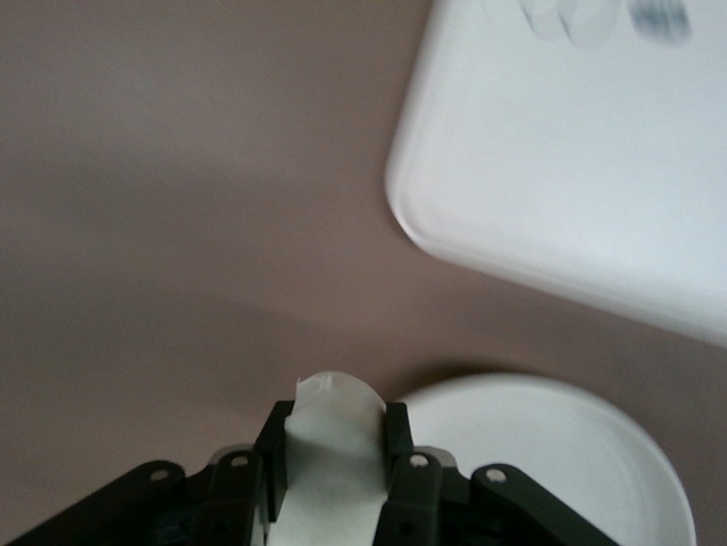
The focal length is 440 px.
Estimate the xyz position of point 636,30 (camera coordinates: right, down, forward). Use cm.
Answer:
(12.8, -11.7, 20.7)

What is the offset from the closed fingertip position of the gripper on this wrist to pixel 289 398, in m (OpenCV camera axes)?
(-0.035, 0.007, 0.089)

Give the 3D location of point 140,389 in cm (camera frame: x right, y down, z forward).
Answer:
(-13.6, 6.7, 26.2)

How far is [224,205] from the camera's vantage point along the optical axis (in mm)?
240

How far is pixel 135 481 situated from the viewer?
0.106 meters

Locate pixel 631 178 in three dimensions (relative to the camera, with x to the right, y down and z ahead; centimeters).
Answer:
(13.1, -5.0, 21.7)

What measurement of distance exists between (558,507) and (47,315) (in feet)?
0.936

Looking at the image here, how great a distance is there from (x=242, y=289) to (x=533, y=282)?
6.22 inches

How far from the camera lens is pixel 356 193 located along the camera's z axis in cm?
23.3

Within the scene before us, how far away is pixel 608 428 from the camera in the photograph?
0.227m

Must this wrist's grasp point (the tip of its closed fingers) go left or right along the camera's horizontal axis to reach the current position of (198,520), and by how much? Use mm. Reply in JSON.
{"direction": "left", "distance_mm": 23}

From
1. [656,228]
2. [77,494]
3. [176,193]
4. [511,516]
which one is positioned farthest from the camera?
[77,494]

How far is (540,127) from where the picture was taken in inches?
8.54

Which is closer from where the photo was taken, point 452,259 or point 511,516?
point 511,516

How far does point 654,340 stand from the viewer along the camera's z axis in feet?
0.757

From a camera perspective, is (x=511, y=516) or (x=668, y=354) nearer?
(x=511, y=516)

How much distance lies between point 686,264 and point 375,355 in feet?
0.548

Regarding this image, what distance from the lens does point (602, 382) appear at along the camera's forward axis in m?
0.236

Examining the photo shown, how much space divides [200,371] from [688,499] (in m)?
0.284

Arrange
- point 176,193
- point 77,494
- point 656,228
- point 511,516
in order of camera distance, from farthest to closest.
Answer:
point 77,494
point 176,193
point 656,228
point 511,516

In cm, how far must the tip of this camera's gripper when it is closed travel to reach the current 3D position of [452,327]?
10.0

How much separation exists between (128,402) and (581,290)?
0.267 metres

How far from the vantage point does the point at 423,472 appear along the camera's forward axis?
0.113m

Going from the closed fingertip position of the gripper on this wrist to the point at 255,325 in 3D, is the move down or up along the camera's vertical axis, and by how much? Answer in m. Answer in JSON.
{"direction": "up", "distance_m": 0.035}

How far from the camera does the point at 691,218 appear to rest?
0.218 metres

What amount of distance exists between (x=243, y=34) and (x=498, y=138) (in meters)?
0.141

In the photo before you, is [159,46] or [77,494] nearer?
[159,46]
